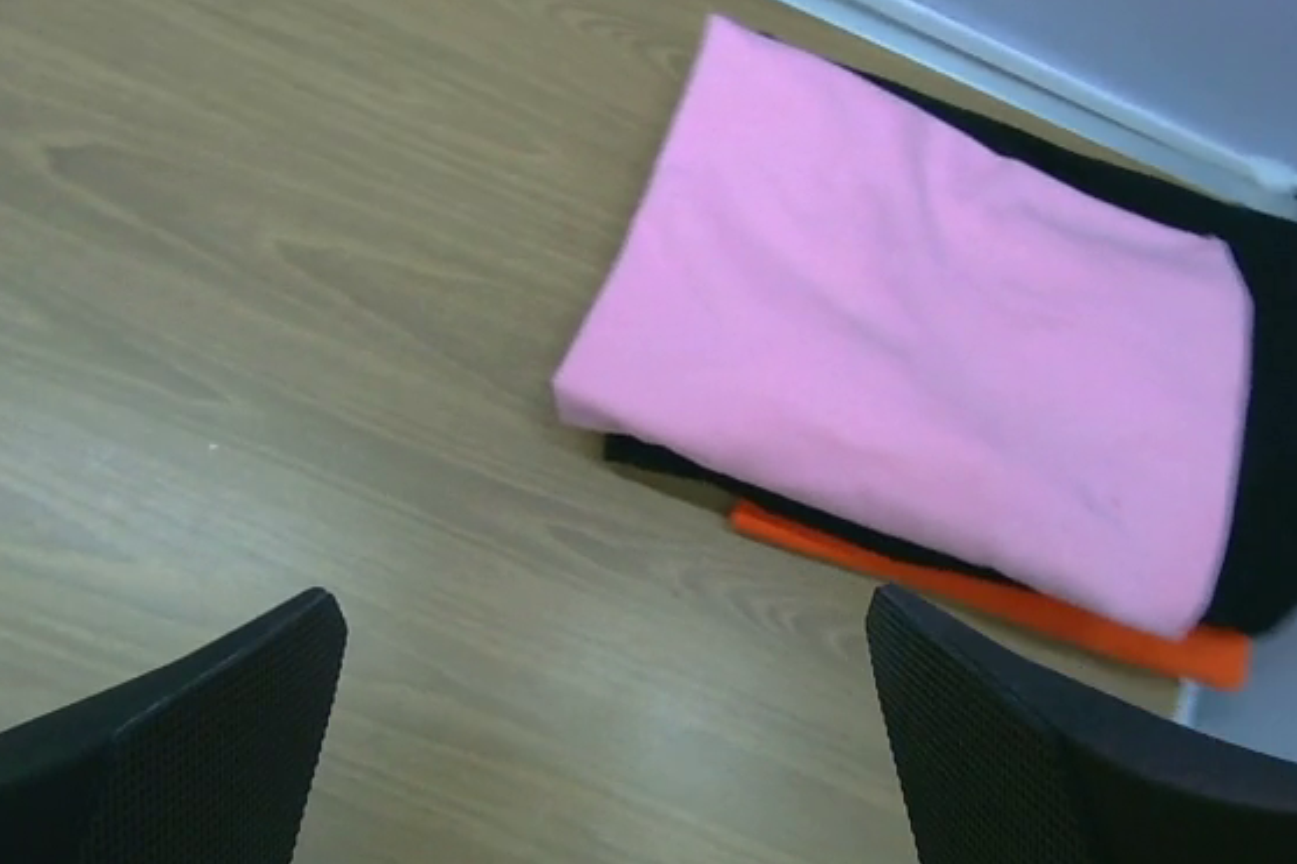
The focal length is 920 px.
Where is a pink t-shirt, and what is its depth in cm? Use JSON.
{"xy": [932, 343], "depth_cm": 35.5}
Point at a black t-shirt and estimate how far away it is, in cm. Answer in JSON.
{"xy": [1286, 471], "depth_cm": 37.1}
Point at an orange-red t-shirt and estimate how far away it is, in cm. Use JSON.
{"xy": [1000, 599], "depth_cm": 38.9}
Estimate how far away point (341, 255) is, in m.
0.402
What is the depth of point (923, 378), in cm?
34.5
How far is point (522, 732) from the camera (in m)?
0.363
